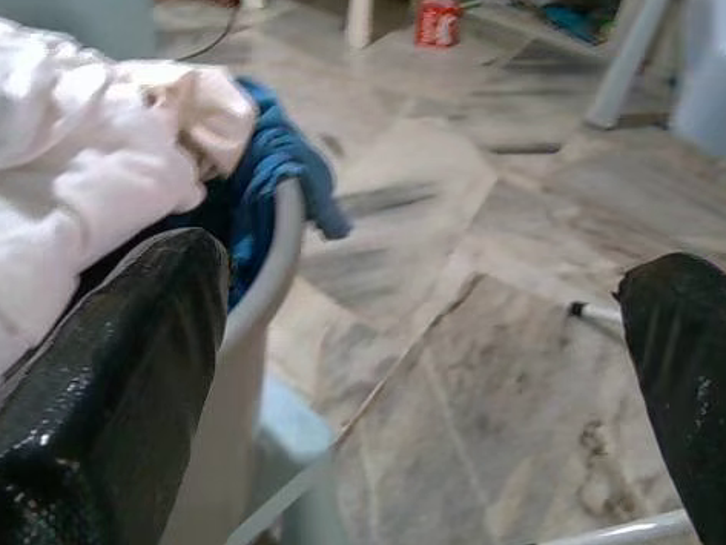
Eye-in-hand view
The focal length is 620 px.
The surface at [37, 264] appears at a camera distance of 255 millimetres.
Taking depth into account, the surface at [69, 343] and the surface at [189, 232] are 32 millimetres apart.
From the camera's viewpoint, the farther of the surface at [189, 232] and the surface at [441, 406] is the surface at [441, 406].
